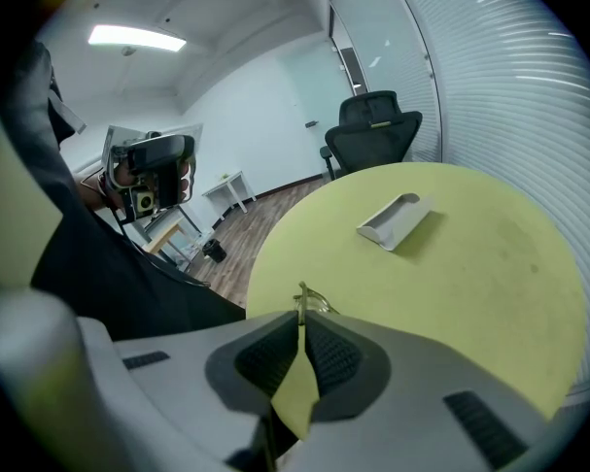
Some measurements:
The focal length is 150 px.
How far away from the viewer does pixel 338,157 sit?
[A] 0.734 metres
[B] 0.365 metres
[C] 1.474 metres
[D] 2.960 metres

[A] 0.734 metres

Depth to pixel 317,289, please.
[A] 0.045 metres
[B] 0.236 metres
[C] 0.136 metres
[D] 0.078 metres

[B] 0.236 metres

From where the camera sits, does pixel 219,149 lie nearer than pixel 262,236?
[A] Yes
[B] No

[B] No

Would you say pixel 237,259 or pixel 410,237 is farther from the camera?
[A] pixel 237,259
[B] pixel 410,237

[A] pixel 237,259

